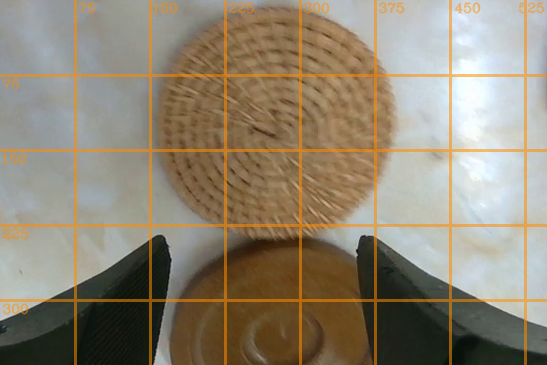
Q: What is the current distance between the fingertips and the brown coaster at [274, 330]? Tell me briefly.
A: Close to 8.5 cm.
